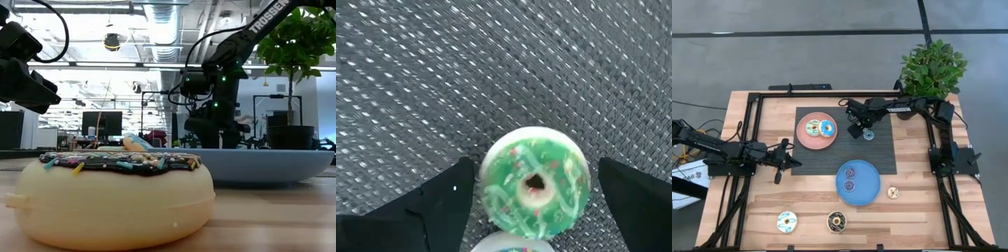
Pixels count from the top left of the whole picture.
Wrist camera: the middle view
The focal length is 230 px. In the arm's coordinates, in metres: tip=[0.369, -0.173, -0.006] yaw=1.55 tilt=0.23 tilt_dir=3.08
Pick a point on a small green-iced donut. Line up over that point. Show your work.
Small green-iced donut: at (536, 185)
Spot straight below the gripper: (537, 166)
Error right in the image ≈ -0.002 m
Error up in the image ≈ -0.003 m
Image right, in the arm's axes = (cos(yaw), sin(yaw)) = (cos(1.55), sin(1.55)) = (0.021, 1.000)
Image up, in the arm's axes = (-sin(yaw), cos(yaw)) = (-1.000, 0.021)
Move = error right * image right + error up * image up = -0.002 * (0.021, 1.000) + (-0.003) * (-1.000, 0.021) = (0.003, -0.002) m
Target = tip + move = (0.369, -0.173) + (0.003, -0.002) = (0.372, -0.175) m
Length of the move = sqrt(0.003^2 + (-0.002)^2) = 0.004 m
Lined up before moving (within 0.02 m)? 0.004 < 0.02, so yes
